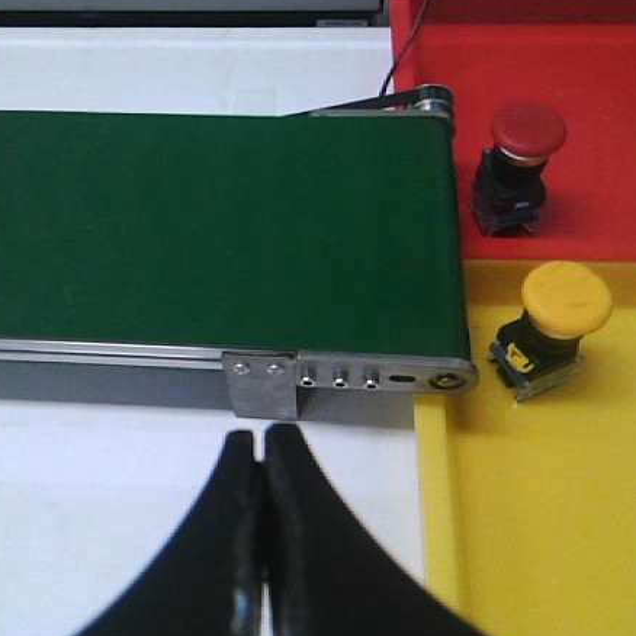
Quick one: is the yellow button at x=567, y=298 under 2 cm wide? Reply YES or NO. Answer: NO.
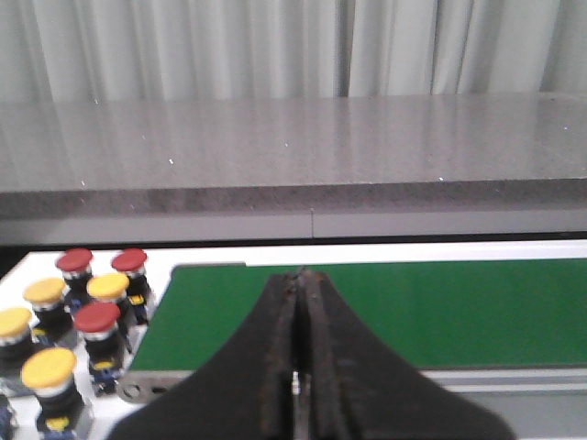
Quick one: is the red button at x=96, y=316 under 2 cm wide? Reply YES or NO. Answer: NO.
